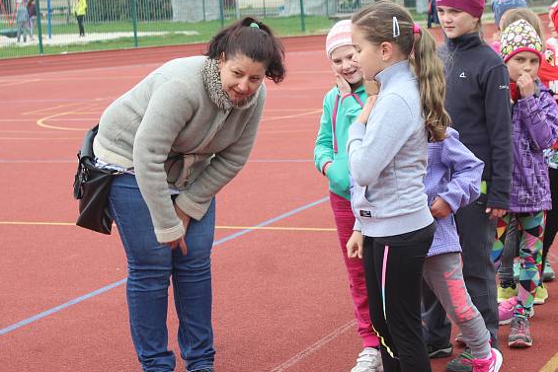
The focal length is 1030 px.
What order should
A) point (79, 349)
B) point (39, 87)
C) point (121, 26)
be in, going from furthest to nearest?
point (121, 26) → point (39, 87) → point (79, 349)

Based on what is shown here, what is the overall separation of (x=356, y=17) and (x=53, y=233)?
534 centimetres

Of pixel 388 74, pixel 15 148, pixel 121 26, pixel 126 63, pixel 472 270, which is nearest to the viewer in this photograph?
pixel 388 74

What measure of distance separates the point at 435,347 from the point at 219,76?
6.09 feet

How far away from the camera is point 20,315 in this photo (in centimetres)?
651

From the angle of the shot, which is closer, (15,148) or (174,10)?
(15,148)

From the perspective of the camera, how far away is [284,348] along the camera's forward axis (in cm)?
559

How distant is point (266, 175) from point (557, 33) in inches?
222

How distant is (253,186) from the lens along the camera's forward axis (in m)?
10.4

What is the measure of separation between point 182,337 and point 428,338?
1273 mm

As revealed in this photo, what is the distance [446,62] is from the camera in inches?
192

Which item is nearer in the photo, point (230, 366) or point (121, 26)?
point (230, 366)

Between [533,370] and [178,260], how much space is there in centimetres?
184

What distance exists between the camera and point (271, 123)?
49.7 ft

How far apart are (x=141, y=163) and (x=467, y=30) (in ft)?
5.36

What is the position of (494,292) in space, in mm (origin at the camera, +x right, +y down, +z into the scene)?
(1049, 520, 4965)

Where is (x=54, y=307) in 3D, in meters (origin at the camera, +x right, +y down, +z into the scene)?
(-1.43, 0.78, 6.63)

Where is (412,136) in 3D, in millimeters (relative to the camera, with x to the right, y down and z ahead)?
(521, -193, 4002)

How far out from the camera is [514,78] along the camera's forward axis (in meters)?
5.12

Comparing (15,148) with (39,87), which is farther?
(39,87)

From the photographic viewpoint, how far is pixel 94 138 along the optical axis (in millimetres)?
5065

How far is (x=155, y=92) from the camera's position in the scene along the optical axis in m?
4.62

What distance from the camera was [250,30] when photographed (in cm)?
456
